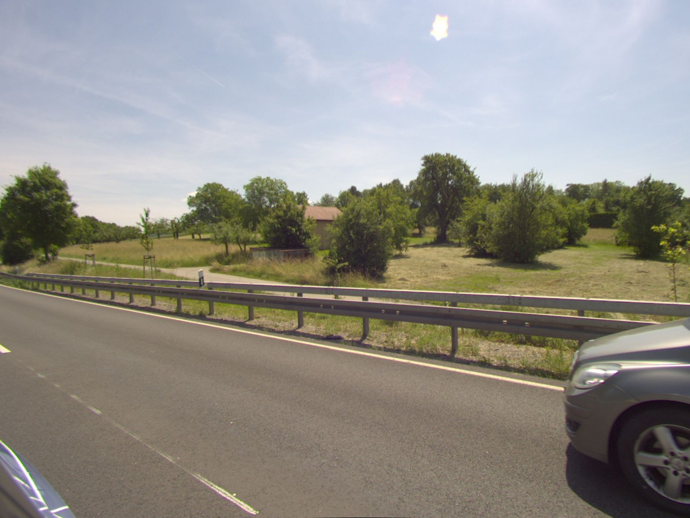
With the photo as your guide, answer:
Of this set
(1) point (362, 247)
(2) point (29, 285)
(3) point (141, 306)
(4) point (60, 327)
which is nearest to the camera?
(4) point (60, 327)

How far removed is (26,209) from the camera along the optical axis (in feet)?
152

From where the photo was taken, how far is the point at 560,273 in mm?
30771

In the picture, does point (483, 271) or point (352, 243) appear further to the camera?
point (483, 271)

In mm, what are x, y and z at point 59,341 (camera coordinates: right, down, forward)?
(-5650, 1594, 8845)

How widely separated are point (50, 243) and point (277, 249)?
2752cm

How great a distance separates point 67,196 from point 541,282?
50223mm

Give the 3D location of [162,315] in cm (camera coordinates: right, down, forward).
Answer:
(-544, 165, 1319)

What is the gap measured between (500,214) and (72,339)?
1356 inches

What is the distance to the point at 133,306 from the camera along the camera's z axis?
1654cm

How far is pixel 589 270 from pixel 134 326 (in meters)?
31.9

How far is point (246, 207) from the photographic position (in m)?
80.2

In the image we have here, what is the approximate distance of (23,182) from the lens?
46172 mm

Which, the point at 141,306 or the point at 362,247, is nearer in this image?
the point at 141,306

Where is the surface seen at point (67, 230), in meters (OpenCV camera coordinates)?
(-29.88, -3.03, 47.99)

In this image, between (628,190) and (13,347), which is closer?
(13,347)

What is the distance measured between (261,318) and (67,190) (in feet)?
154

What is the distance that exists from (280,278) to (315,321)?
18.6 m

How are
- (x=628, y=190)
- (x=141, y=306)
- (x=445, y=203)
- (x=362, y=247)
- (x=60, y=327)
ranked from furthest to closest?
(x=445, y=203) > (x=628, y=190) > (x=362, y=247) > (x=141, y=306) > (x=60, y=327)

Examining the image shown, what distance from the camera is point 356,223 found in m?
27.7

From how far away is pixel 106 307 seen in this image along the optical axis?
1597 centimetres

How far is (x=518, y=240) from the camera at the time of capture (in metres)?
36.3

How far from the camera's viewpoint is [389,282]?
89.7 feet
